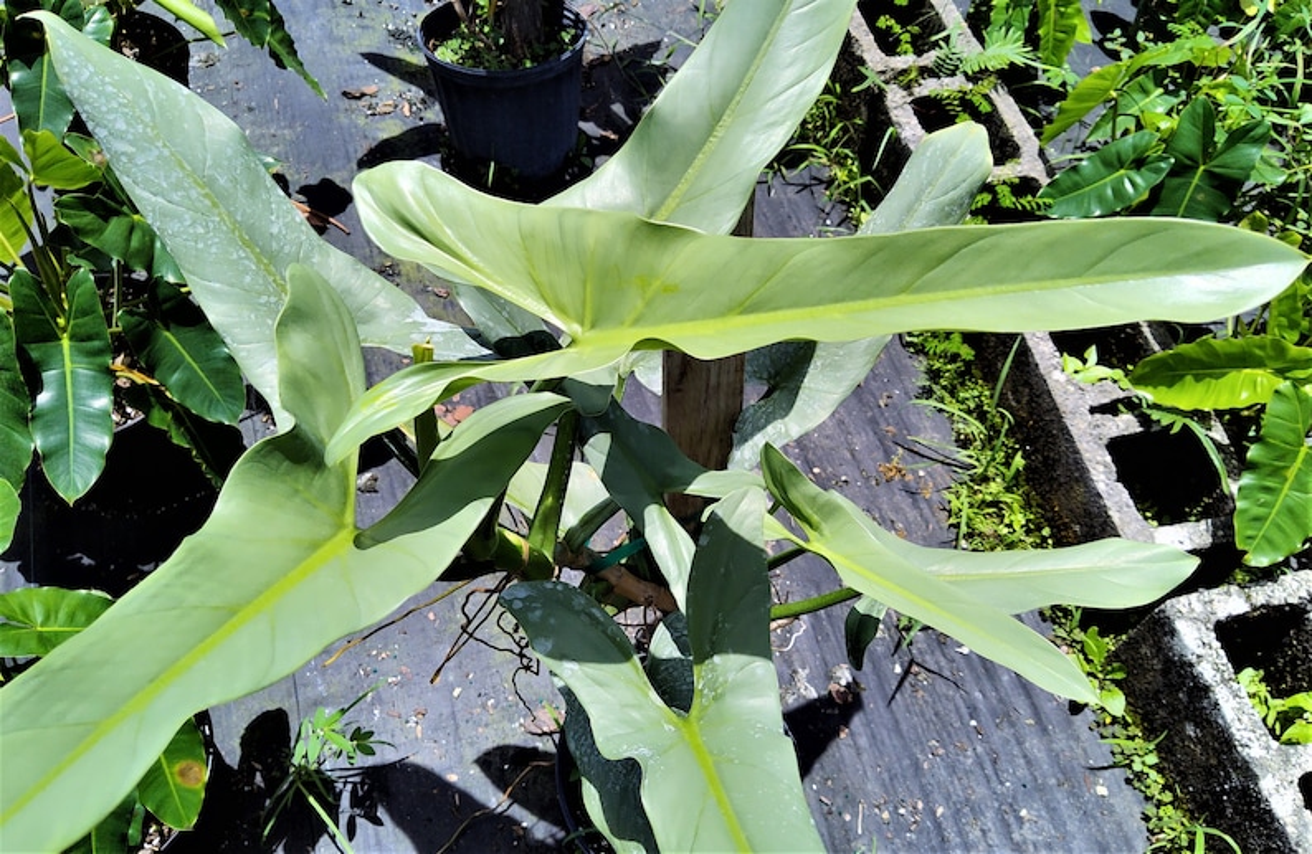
In this picture, how far from the camera is the cinder block at pixel (1114, 450)? Report lengths in centimetres. Roughly is fine. Format: JSON
=> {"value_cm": 132}
Can I get the width of the cinder block at pixel (1114, 450)? Report lengths in centimetres. Roughly is fine. Format: JSON
=> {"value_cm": 21}
check: width of the plant stem at pixel (554, 486) < 3 cm? Format: JSON
=> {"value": true}
For this image, determine the depth of the plant stem at pixel (554, 486). Report lengths in centimetres. Roughly is fine. Format: JSON
=> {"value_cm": 79}
What's the z-distance of the arrow-shaped leaf at pixel (225, 210) from the camera? Report lengths in centimetres. Roughly is fine. Format: JSON
=> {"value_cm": 73}
